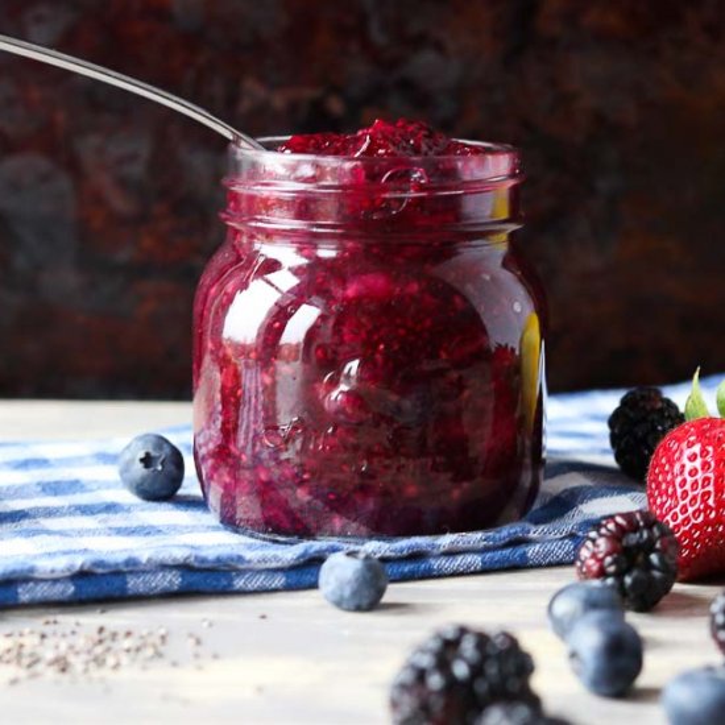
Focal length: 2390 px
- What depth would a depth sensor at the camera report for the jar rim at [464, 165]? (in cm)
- 54.8 centimeters
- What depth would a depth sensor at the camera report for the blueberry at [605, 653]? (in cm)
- 47.6 centimeters
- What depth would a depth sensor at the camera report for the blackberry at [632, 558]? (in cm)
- 52.3 centimeters
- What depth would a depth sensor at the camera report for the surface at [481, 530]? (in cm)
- 56.6 centimeters
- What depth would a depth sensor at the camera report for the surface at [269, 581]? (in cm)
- 53.7 centimeters
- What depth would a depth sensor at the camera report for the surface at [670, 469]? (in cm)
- 55.1 centimeters
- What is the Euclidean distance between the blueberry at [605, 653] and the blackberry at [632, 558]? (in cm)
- 5.0 centimeters
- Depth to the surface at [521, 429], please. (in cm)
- 56.5 centimeters
